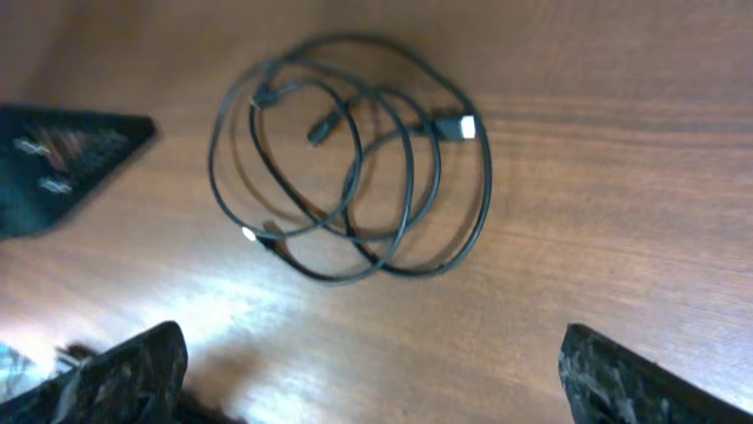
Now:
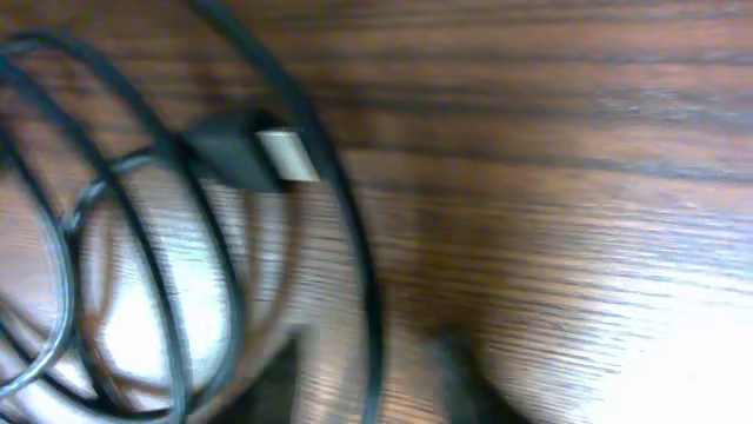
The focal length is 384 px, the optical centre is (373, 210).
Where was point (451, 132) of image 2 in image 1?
[521, 125]
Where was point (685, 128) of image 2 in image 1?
[589, 125]
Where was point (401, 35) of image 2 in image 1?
[508, 96]
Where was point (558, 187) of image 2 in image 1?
[554, 142]
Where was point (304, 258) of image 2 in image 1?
[462, 169]
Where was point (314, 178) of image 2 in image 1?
[473, 136]
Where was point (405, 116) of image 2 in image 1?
[507, 120]
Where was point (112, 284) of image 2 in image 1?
[368, 185]
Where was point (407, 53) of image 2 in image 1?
[509, 101]
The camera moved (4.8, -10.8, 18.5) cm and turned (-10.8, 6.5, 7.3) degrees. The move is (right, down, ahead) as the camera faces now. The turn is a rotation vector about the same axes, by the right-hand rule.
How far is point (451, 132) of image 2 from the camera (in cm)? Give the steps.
Same point in image 1: (521, 125)
Lens distortion: small
With the camera's turn undone = (521, 125) rotated by (10.8, -6.5, -7.3) degrees = (464, 33)
Shift in y = 33 - 132 = -99 px
Pixels from centre = 33 - 210 = -177 px
Depth = (focal length * move down - pixels from centre * move ahead) / shift = (384 * (-10.8) - (-177) * 18.5) / (-99) = (-4147.2 - (-3274.5)) / (-99) = -872.7 / (-99) = 8.8 cm
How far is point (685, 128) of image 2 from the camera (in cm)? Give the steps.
Same point in image 1: (589, 125)
Lens distortion: small
With the camera's turn undone = (589, 125) rotated by (10.8, -6.5, -7.3) degrees = (530, 27)
Shift in x = 530 - 685 = -155 px
Pixels from centre = 530 - 373 = 157 px
Depth = (focal length * move right - pixels from centre * move ahead) / shift = (384 * 4.8 - 157 * 18.5) / (-155) = (1843.2 - 2904.5) / (-155) = -1061.3 / (-155) = 6.8 cm
